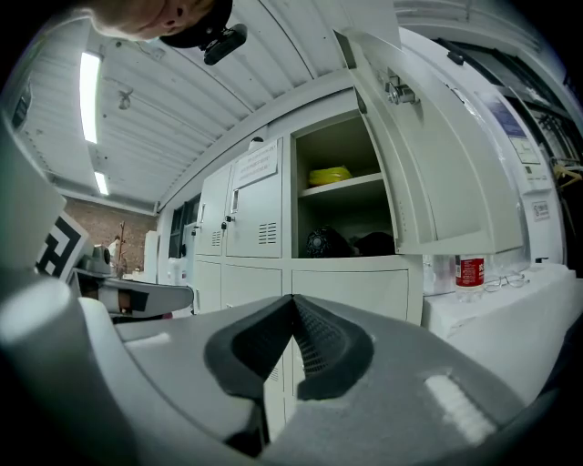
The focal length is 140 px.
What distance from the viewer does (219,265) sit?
0.496m

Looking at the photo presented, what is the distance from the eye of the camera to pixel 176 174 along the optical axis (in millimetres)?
2021

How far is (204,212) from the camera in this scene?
632 millimetres

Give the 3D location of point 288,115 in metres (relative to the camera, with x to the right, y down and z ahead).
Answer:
(-0.035, -1.087, 1.074)

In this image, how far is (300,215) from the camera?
41.0 cm

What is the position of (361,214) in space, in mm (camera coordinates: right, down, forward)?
(310, -72, 577)

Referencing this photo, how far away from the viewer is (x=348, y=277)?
0.266m

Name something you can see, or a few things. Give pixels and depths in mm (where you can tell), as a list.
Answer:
- white counter (519, 306)
- red-labelled bottle (471, 270)
- umbrella (325, 241): 305 mm

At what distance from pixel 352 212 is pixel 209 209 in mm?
663

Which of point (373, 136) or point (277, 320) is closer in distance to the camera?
point (277, 320)

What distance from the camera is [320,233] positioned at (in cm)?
31.4

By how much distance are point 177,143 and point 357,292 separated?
2429mm

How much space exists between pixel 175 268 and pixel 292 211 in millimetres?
1816

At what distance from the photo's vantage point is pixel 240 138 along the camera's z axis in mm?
1301

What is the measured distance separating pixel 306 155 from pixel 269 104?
115.3cm

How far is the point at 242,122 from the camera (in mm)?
1256

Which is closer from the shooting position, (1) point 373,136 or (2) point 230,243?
(1) point 373,136

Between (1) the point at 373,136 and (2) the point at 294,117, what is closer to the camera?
(1) the point at 373,136
